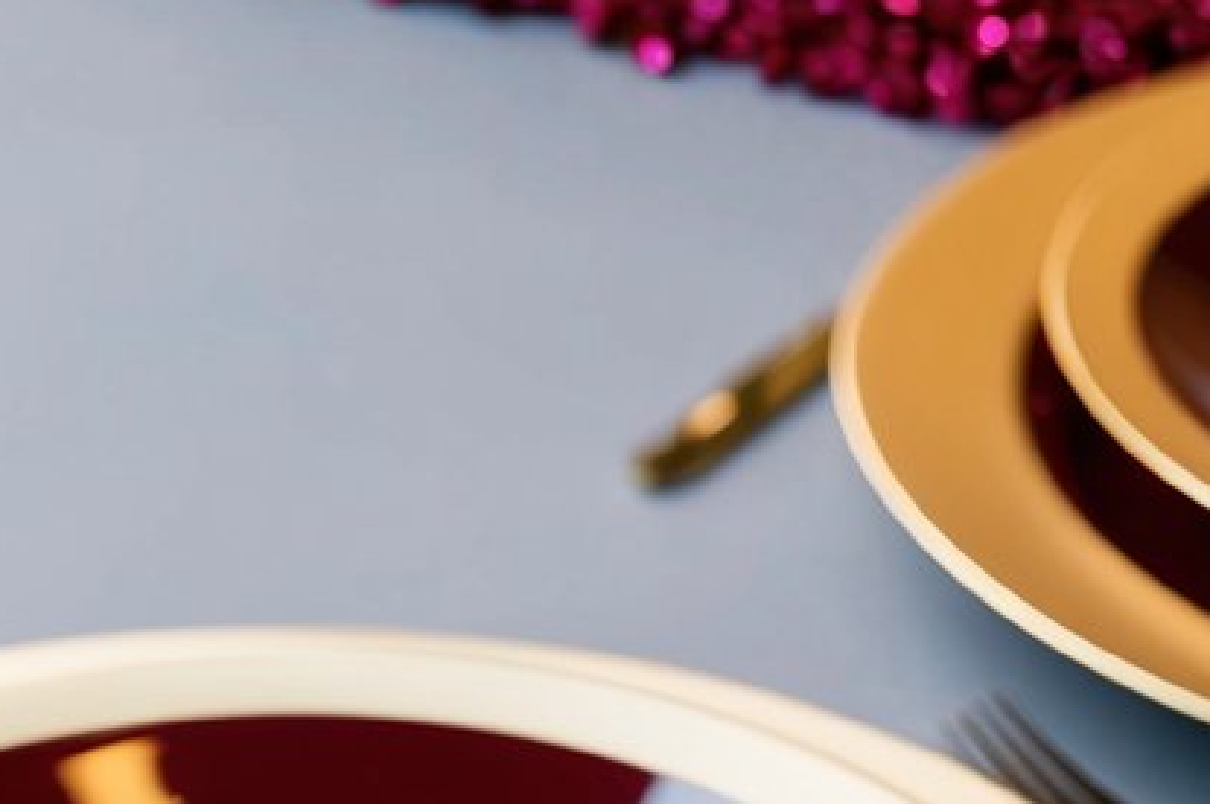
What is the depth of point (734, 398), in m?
0.841
